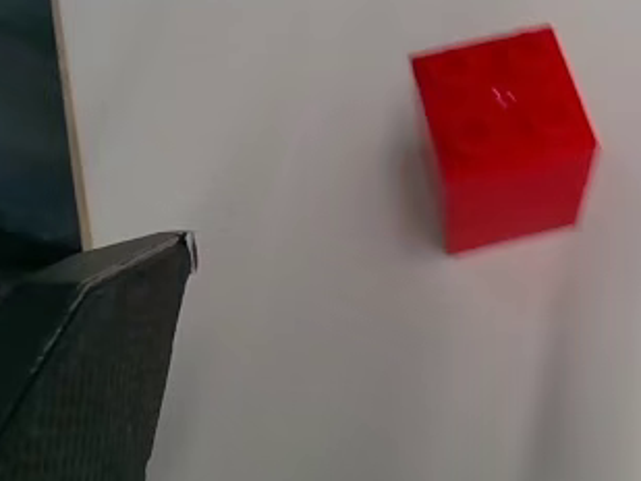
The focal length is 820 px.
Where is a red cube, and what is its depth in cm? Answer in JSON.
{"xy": [503, 135], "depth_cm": 15.1}
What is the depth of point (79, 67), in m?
0.213
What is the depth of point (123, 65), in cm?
21.2
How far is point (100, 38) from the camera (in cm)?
21.7
